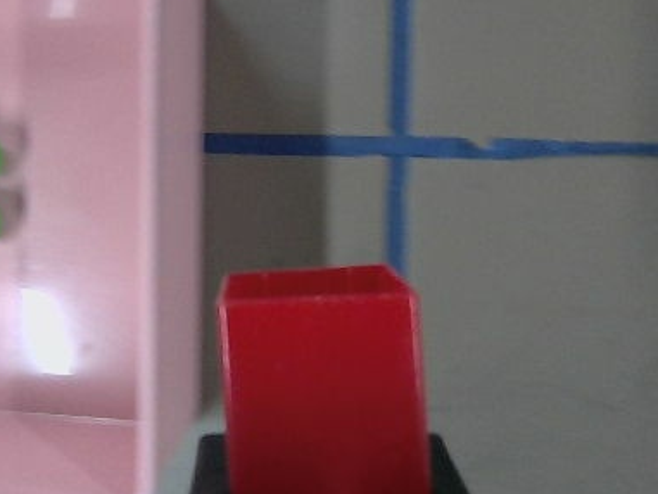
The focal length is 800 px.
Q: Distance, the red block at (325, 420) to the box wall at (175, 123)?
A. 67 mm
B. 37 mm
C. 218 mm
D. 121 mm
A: C
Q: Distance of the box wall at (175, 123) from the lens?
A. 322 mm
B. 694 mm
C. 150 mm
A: A
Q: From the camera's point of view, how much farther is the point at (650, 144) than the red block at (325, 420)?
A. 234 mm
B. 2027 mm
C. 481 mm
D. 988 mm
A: A
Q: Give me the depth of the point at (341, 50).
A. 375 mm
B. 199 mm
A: A
